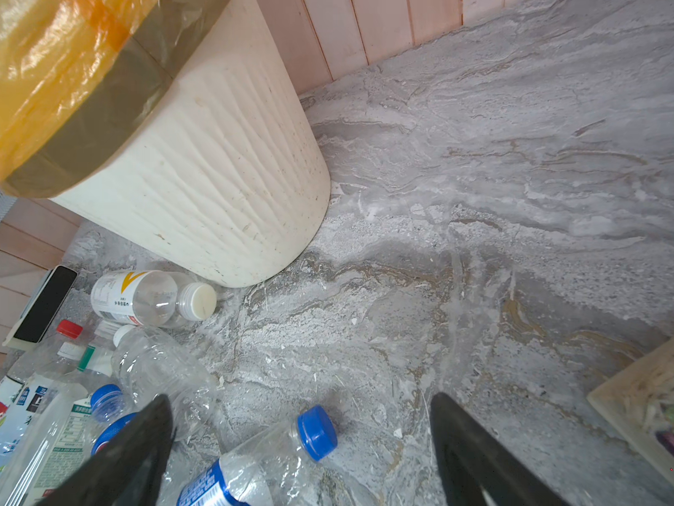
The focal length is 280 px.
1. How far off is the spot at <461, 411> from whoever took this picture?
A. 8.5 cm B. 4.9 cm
A.
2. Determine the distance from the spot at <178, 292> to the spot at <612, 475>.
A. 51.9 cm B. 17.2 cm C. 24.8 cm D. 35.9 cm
D.
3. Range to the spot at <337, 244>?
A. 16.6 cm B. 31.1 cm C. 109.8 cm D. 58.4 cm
B.
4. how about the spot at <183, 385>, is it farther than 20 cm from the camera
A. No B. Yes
B.
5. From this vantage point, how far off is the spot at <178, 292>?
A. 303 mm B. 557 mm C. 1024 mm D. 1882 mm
A.
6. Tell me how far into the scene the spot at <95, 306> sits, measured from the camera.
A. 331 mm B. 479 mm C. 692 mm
A.
